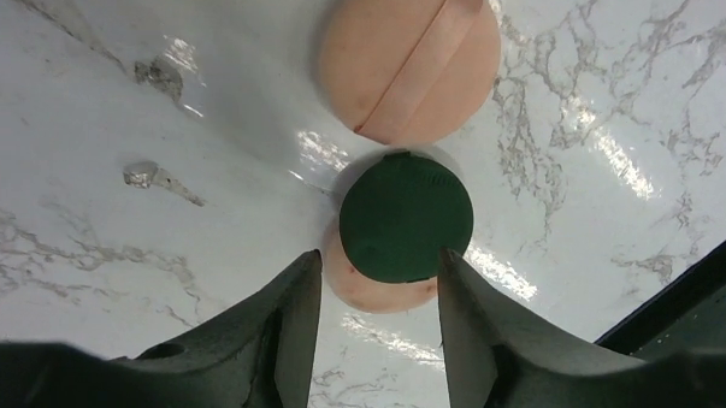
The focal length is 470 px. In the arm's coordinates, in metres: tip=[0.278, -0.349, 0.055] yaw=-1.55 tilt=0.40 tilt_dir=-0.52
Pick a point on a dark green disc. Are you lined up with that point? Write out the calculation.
Dark green disc: pixel (407, 210)
Going straight down, the gripper lands at: (371, 237)
Gap right in the image: about 0.013 m
Gap up in the image: about 0.008 m
Image right, in the arm's axes = (cos(yaw), sin(yaw)) = (cos(-1.55), sin(-1.55)) = (0.021, -1.000)
Image up, in the arm's axes = (-sin(yaw), cos(yaw)) = (1.000, 0.021)
Move = gap right * image right + gap up * image up = 0.013 * (0.021, -1.000) + 0.008 * (1.000, 0.021) = (0.008, -0.013) m
Target = tip + move = (0.278, -0.349) + (0.008, -0.013) = (0.286, -0.362) m
Distance to move = sqrt(0.008^2 + (-0.013)^2) = 0.015 m
Lined up (within 0.02 m)? 0.015 < 0.02, so yes
